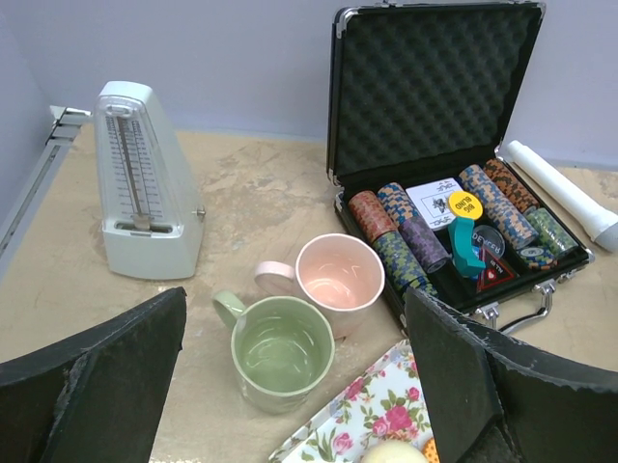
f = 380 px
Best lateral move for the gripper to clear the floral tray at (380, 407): left.
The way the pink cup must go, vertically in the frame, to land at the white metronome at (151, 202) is up.
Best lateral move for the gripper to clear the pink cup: left.
